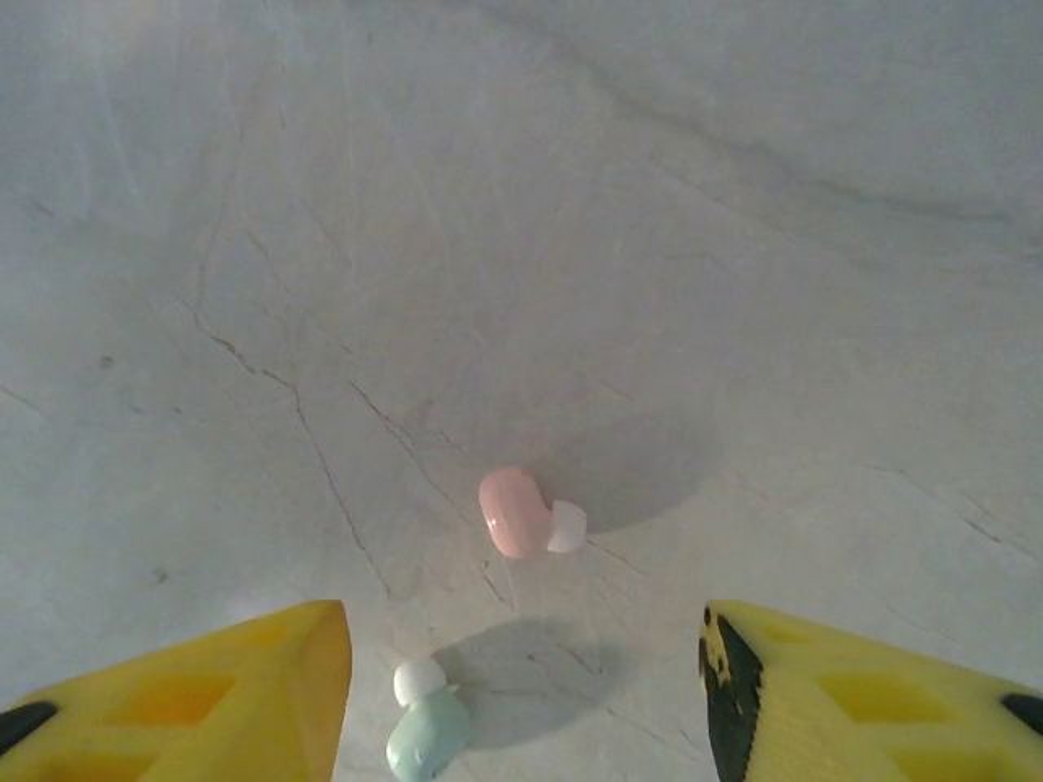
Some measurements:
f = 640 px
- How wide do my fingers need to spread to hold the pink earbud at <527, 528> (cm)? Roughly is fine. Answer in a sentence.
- Width-wise, the pink earbud at <527, 528> comes in at 2 cm.
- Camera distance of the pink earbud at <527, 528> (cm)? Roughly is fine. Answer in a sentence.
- The z-distance from the camera to the pink earbud at <527, 528> is 15 cm.
